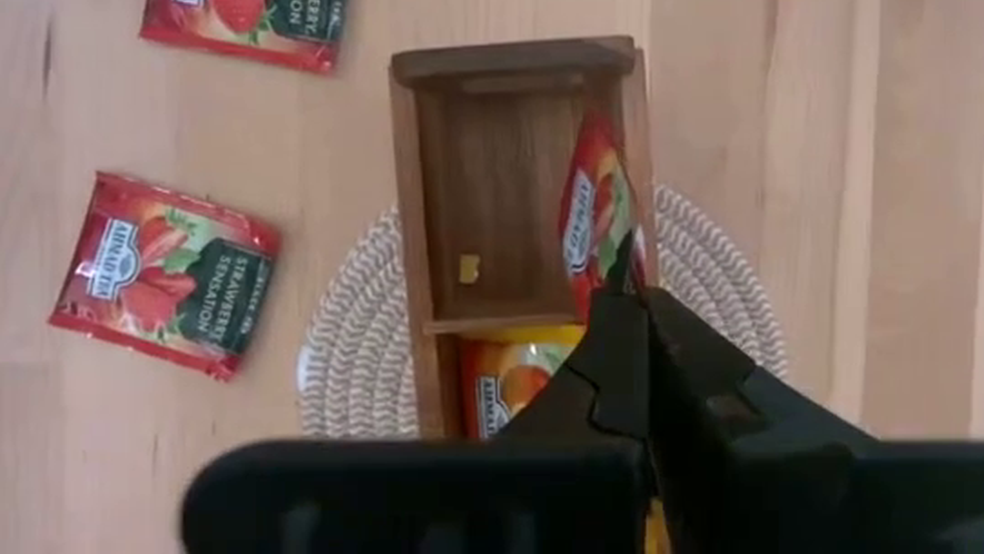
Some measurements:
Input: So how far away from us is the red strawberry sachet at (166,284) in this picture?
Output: 0.229 meters
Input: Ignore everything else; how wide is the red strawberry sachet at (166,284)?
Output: 0.075 meters
